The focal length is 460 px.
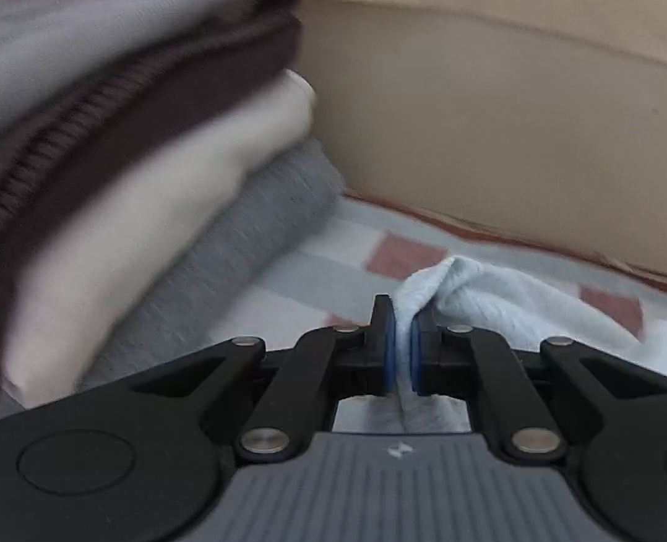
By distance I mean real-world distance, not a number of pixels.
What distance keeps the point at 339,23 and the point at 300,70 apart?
6.9cm

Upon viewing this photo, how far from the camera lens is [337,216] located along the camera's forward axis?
48.7 centimetres

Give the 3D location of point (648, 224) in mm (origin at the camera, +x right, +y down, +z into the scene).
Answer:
(300, -39, 366)

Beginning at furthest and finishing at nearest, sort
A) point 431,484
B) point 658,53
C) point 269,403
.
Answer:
point 658,53 → point 269,403 → point 431,484

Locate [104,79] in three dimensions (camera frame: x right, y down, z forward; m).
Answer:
(-0.126, -0.097, 0.210)

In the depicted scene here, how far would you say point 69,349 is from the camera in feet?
0.72

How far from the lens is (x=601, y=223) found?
391 millimetres

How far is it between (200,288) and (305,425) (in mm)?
273

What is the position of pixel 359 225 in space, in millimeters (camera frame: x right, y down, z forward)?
(26, -47, 477)

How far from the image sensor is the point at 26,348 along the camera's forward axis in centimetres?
19.3

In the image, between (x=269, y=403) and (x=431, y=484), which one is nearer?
(x=431, y=484)

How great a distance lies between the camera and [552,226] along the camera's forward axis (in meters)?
0.42

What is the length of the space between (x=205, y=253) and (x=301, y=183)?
11.9 centimetres

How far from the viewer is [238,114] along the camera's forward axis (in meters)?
0.32

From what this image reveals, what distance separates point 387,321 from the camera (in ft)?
0.40

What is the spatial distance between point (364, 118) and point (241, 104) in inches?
6.40

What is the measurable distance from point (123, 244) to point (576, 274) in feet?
1.31

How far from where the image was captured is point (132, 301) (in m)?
0.27

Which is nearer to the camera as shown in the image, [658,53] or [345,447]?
[345,447]

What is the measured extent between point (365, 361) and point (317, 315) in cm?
27.3

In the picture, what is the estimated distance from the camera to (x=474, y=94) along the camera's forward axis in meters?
0.38

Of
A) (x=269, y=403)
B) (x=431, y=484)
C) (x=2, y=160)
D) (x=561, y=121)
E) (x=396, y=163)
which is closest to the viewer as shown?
(x=431, y=484)

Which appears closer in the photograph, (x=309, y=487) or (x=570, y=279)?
(x=309, y=487)
